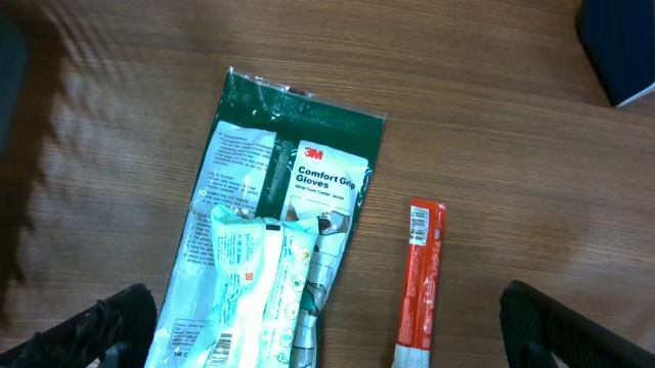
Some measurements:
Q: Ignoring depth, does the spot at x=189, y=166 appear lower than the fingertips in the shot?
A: No.
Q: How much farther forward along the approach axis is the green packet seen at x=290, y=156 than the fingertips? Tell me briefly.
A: Around 7.2 inches forward.
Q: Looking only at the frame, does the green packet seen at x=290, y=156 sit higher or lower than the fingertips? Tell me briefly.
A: In the frame, the green packet seen at x=290, y=156 appears higher than the fingertips.
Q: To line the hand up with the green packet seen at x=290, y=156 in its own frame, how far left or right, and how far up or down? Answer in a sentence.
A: It's 1.2 inches to the left and 1.0 inches down in the gripper's frame.
